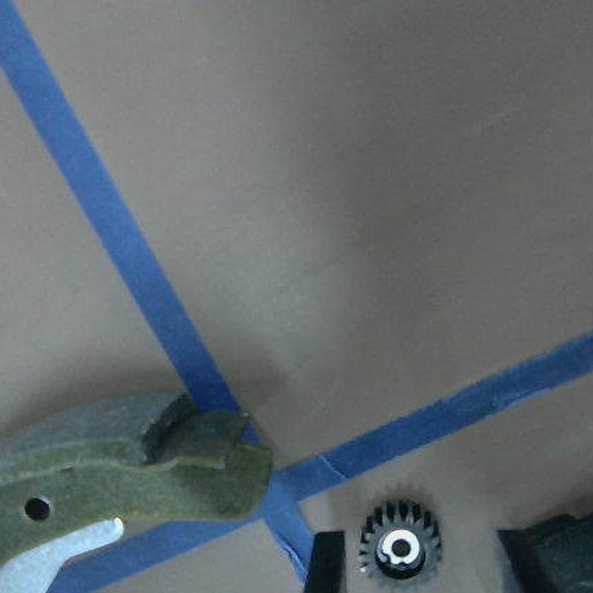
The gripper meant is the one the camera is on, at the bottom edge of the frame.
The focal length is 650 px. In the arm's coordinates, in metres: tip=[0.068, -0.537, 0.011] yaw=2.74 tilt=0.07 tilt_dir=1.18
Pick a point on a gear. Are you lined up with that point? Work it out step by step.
Gear: at (401, 547)
Spot straight below the gripper: (416, 547)
Offset right in the picture ≈ -0.004 m
Offset up in the picture ≈ -0.001 m
Picture right, in the arm's axes = (cos(yaw), sin(yaw)) = (cos(2.74), sin(2.74)) = (-0.920, 0.391)
Picture up, in the arm's axes = (-sin(yaw), cos(yaw)) = (-0.391, -0.920)
Move = offset right * picture right + offset up * picture up = -0.004 * (-0.920, 0.391) + (-0.001) * (-0.391, -0.920) = (0.004, -0.001) m
Target = tip + move = (0.068, -0.537) + (0.004, -0.001) = (0.072, -0.538) m
Length of the move = sqrt(0.004^2 + (-0.001)^2) = 0.004 m
Lined up (within 0.02 m)? 0.004 < 0.02, so yes
